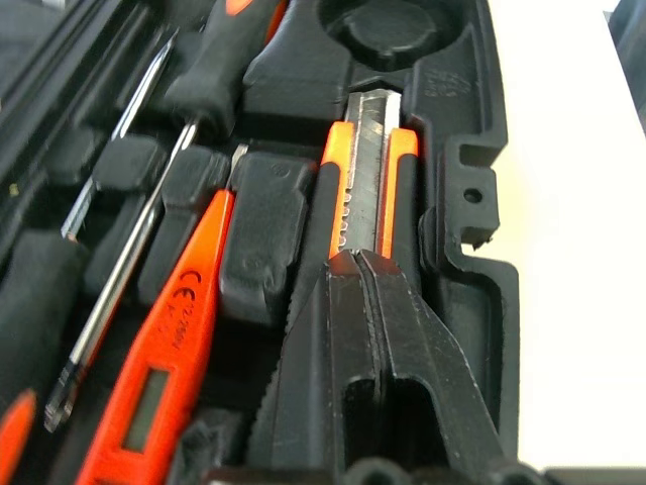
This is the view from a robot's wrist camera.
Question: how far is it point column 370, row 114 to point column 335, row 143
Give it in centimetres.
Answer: 1.8cm

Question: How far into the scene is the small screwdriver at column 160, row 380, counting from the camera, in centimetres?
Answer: 8.8cm

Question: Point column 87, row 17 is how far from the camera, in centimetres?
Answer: 15.1cm

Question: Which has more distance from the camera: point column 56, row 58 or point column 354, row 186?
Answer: Point column 56, row 58

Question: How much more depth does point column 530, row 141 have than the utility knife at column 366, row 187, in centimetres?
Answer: 2.2cm

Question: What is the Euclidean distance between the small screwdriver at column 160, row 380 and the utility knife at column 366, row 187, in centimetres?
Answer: 7.5cm

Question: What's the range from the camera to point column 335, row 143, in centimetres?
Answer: 12.6cm

